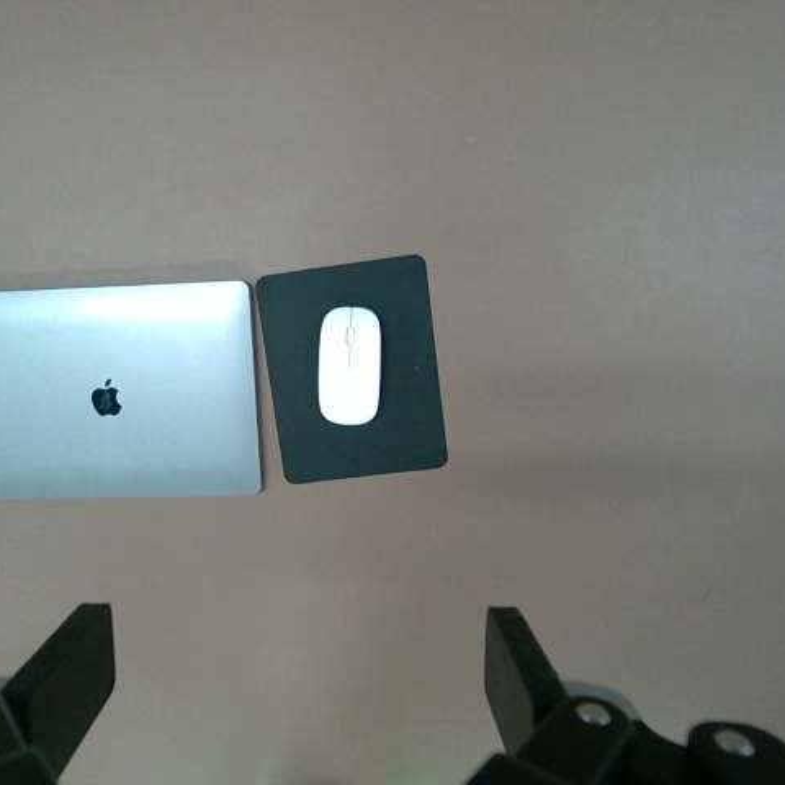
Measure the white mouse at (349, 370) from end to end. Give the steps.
True span ≈ 11.2 cm
Endpoints: (349, 306), (349, 424)
Apparent span = 424 − 306 = 118 px
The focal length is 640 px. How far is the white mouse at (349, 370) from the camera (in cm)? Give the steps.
Depth = focal length × true span ÷ apparent span = 640 × 11.2 ÷ 118 = 60.7 cm
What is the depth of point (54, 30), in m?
0.588
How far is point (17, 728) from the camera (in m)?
0.102
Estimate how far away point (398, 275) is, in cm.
60.3
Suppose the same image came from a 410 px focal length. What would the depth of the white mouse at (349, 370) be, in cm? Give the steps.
Depth = focal length × true span ÷ apparent span = 410 × 11.2 ÷ 118 = 38.9 cm
